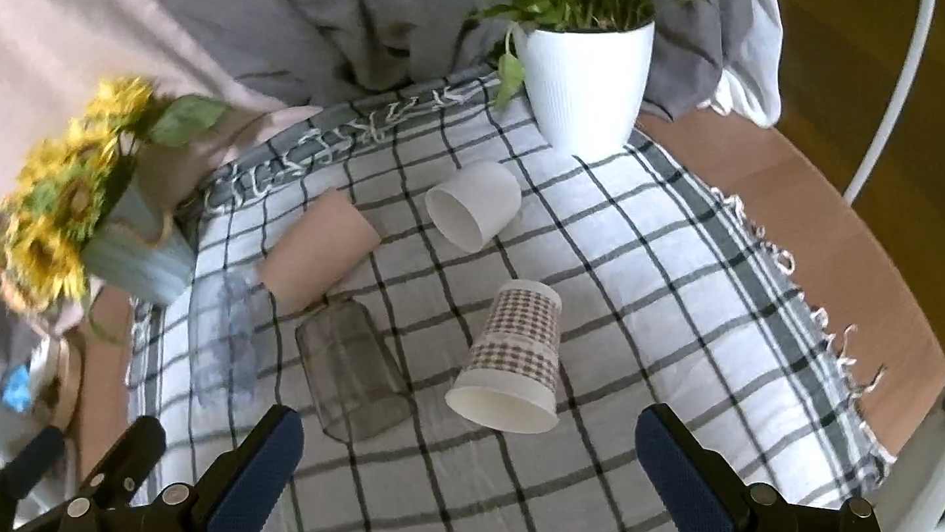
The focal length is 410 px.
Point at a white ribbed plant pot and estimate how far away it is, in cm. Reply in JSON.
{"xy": [584, 80], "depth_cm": 32.0}
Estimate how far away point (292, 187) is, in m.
0.481
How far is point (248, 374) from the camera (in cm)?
34.3
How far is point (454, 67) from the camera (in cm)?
46.9
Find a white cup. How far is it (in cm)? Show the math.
Position in the image: (479, 199)
Opposite edges: (451, 176), (501, 230)
Apparent size = √((501 - 451)² + (230 - 176)²) = 74 px
Physical size ≈ 6.2 cm
Depth = focal length · physical size / apparent size = 410 · 6.2 / 74 = 34.4 cm
